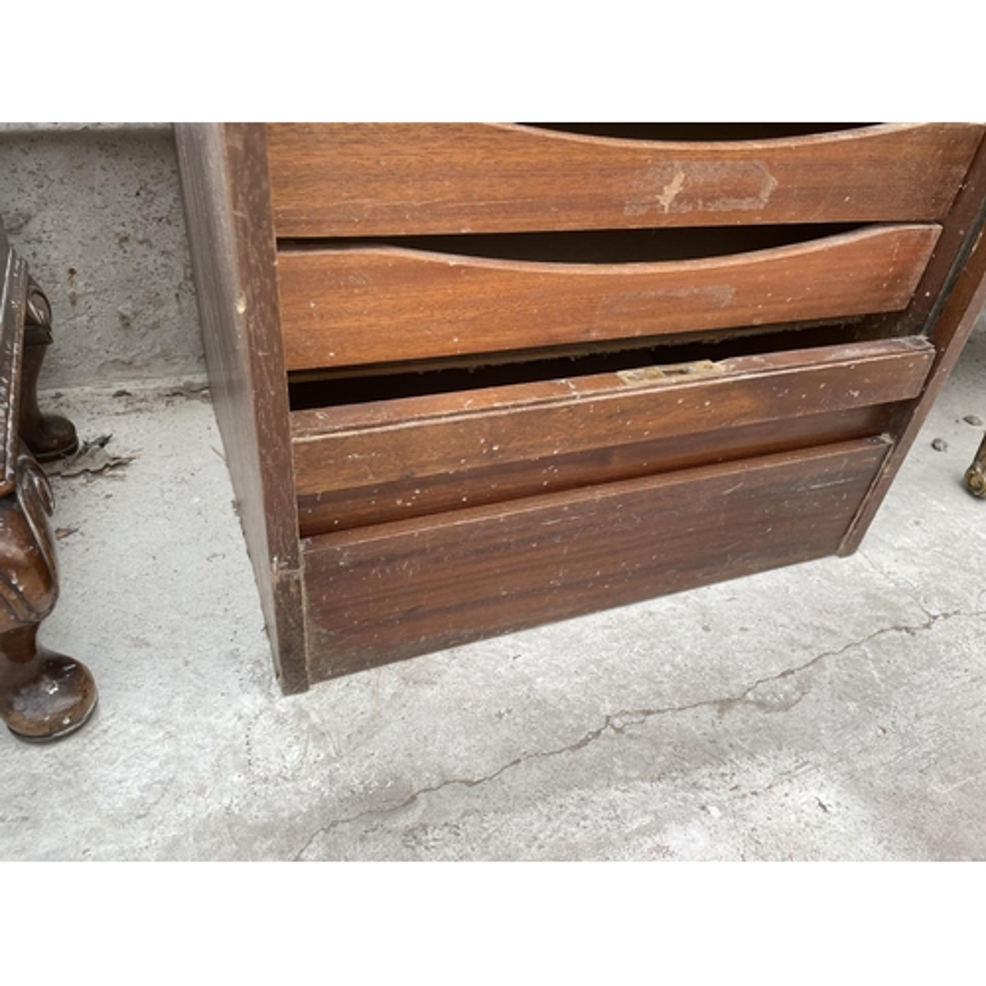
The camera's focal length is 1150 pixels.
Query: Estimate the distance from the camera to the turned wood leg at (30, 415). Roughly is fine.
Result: 111 cm
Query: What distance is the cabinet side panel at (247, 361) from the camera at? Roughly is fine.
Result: 72 cm
